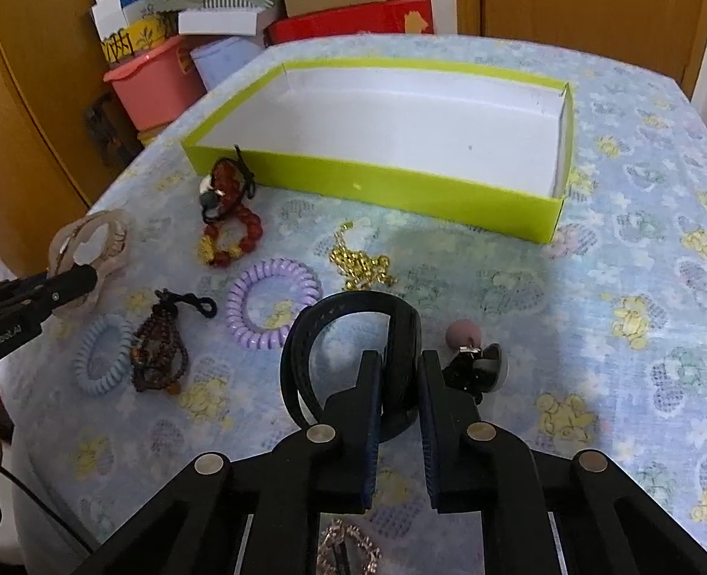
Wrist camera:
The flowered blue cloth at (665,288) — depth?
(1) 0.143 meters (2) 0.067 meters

(1) 0.143 meters

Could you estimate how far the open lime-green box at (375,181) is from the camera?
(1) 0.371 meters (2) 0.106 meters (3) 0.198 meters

(3) 0.198 meters

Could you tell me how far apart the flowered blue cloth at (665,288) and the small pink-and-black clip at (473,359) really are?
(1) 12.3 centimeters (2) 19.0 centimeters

(1) 12.3 centimeters

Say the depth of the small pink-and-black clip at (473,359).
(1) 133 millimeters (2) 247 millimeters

(1) 133 millimeters

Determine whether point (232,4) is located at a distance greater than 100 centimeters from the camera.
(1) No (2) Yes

(1) No

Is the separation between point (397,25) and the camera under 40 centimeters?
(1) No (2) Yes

(1) No

